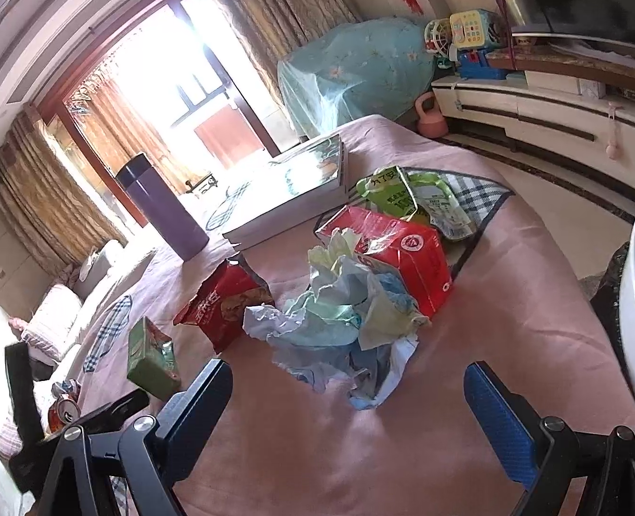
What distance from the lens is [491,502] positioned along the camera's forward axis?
7.0cm

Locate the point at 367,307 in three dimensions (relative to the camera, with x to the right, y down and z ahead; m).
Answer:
(0.019, 0.020, 0.113)

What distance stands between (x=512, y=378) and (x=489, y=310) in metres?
0.042

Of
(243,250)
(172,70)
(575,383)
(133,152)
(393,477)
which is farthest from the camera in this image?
(133,152)

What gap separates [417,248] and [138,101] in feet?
13.188

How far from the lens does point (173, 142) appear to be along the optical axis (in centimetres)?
322.3

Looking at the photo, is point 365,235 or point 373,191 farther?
point 373,191

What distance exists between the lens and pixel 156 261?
1.939 ft

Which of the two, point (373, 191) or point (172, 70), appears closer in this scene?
point (373, 191)

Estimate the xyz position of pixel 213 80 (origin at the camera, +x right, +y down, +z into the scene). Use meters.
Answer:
(-1.327, -2.193, 2.958)

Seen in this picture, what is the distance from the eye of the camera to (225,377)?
0.106 metres

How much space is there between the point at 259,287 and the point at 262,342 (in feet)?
0.143

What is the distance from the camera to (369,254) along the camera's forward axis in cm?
15.5

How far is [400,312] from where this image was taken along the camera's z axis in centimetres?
11.5

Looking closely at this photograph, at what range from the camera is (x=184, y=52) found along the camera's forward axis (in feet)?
8.326

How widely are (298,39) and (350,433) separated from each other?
2.521 meters

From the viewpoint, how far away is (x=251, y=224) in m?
0.338

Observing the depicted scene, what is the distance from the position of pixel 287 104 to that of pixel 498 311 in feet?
7.198

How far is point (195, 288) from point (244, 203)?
0.438 feet

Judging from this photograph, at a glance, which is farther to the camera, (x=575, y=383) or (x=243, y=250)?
(x=243, y=250)

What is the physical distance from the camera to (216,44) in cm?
182.9

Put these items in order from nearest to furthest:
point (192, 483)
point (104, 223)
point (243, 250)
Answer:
point (192, 483) < point (243, 250) < point (104, 223)

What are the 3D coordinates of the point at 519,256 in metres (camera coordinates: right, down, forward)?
(0.117, -0.003, 0.142)
